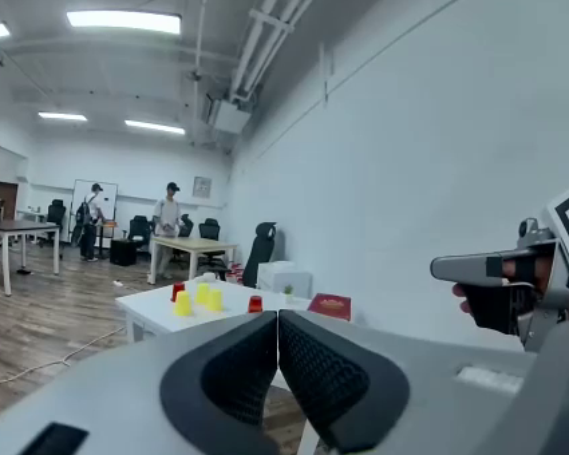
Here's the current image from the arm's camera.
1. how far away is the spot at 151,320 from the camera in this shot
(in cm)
61.1 cm
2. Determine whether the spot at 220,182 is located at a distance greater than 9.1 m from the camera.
nope
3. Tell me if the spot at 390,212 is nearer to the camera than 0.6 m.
nope
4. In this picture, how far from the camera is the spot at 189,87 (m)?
3.025 m
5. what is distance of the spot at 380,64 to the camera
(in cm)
88.8 cm
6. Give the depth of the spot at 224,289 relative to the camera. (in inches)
42.3 in
